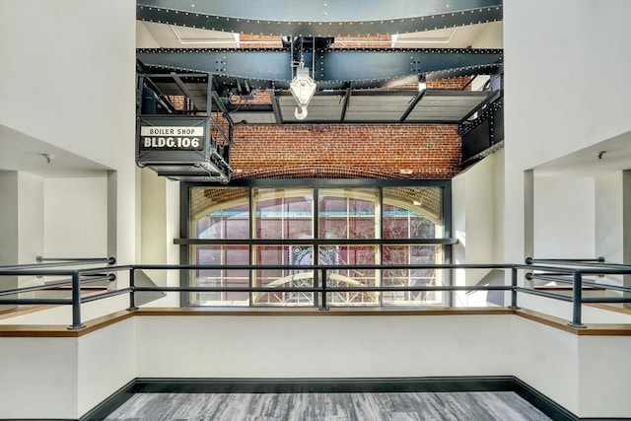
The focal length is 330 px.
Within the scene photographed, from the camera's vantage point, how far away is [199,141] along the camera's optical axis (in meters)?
4.08

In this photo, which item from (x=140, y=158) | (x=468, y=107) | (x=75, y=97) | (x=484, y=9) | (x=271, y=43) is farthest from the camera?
(x=271, y=43)

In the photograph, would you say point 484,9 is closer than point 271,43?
Yes

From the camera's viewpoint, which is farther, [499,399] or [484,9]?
[484,9]

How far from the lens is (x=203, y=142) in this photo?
407 centimetres

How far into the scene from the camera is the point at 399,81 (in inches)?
167

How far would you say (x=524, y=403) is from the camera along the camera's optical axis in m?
2.71

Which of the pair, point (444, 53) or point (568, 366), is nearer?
point (568, 366)

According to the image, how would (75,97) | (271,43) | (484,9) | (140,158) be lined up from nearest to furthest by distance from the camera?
1. (75,97)
2. (484,9)
3. (140,158)
4. (271,43)

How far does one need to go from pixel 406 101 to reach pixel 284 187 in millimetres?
2723

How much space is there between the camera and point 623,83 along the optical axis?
2.25m

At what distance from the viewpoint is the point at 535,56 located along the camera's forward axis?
3.15 metres

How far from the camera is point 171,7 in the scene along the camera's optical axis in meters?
3.29

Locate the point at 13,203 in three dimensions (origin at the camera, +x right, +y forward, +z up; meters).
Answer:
(-3.48, 3.84, 0.08)

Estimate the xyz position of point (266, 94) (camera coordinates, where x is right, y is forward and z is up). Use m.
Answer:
(-0.92, 6.28, 2.19)

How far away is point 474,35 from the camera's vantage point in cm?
568

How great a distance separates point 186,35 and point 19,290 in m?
4.83

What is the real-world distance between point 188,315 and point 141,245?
10.5 feet

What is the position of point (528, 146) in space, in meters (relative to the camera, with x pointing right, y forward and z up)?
(2.11, 3.29, 0.63)

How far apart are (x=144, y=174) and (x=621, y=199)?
669cm

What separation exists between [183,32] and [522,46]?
499cm

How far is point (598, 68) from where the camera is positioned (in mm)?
2441

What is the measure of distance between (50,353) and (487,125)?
5657 millimetres
